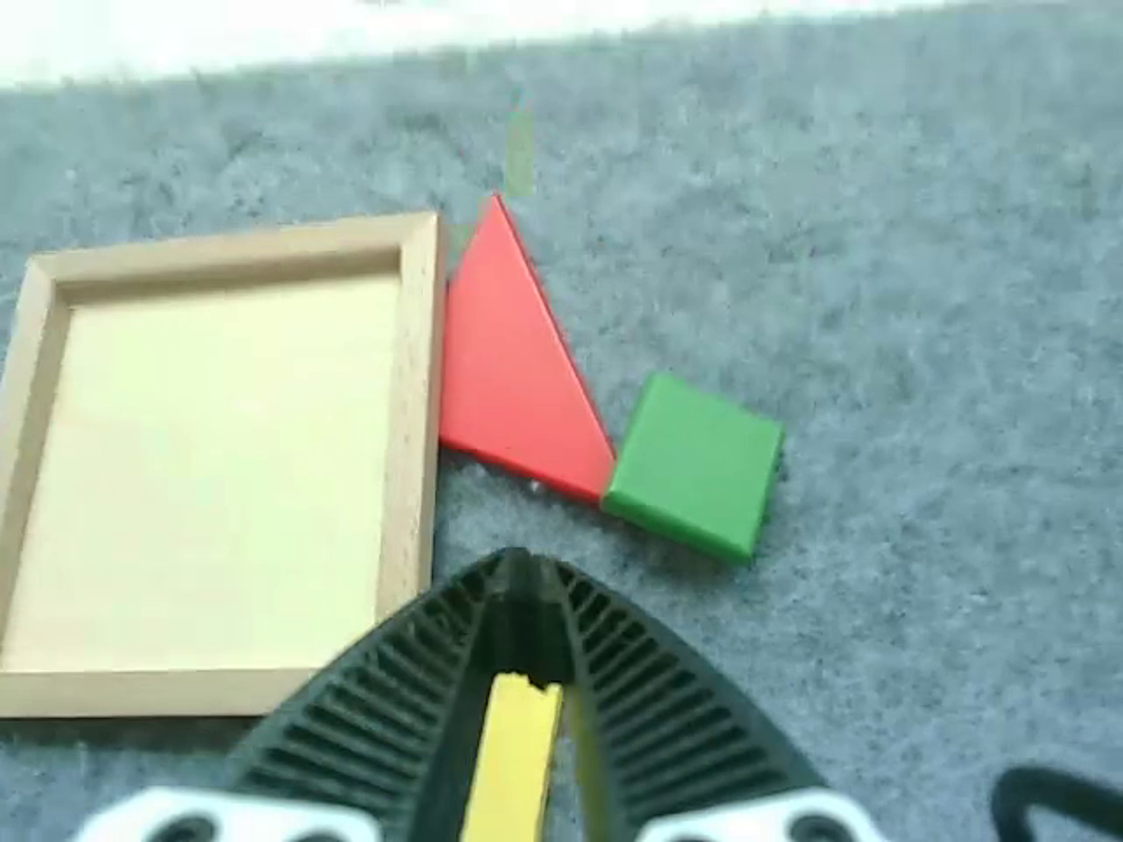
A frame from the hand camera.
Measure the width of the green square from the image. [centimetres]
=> 3.4
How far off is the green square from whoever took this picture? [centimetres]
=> 17.9
